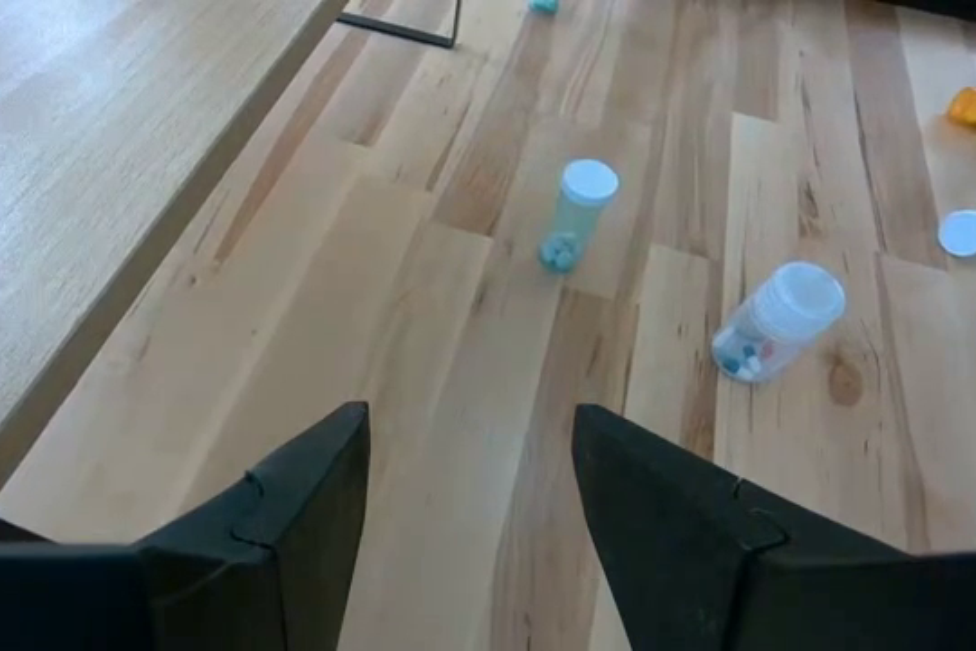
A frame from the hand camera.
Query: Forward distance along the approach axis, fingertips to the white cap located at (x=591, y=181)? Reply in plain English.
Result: Ignoring sideways offset, the white cap located at (x=591, y=181) is ahead of the fingertips along the gripper's pointing direction by 0.19 m.
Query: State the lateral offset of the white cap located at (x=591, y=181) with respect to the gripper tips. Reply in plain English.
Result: For the fingers to line up with the white cap located at (x=591, y=181), the hand should shift 0.07 m right.
